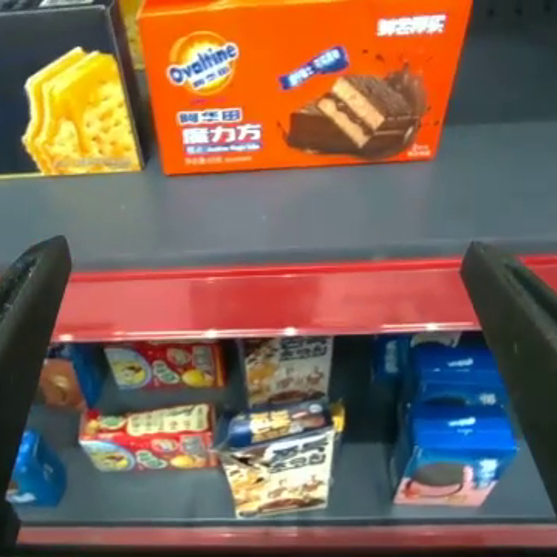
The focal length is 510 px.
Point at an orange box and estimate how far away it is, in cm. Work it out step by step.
Position in the image: (296, 82)
Opposite edges: (150, 87), (451, 87)
Span in pixels = 451 - 150 = 301 px
True span ≈ 17.4 cm
Depth = focal length * true span / span in pixels = 510 * 17.4 / 301 = 29.5 cm
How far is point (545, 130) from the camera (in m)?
0.346
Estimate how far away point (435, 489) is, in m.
0.562
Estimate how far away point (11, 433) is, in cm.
9.2
